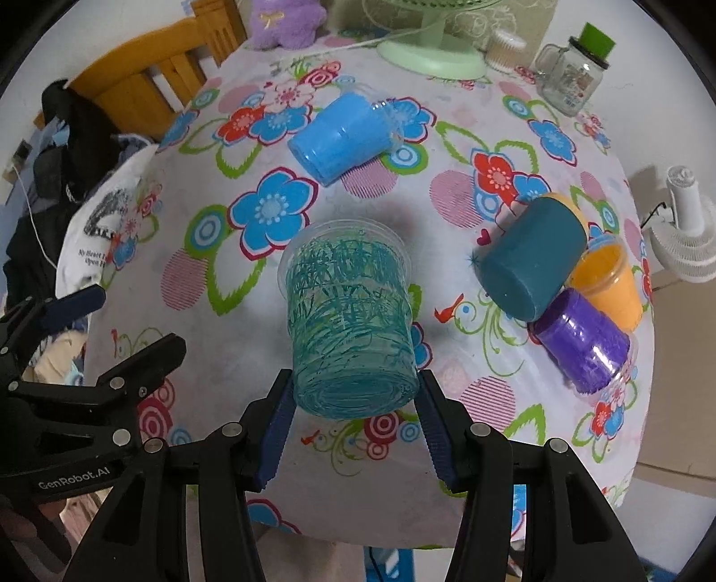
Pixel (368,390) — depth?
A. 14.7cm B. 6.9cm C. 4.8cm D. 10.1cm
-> D
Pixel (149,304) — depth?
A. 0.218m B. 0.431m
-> A
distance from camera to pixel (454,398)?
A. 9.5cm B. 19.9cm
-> B
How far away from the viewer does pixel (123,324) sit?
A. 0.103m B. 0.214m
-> B
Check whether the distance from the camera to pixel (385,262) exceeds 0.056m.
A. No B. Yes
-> B
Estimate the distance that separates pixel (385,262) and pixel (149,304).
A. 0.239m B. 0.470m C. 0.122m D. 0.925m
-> A
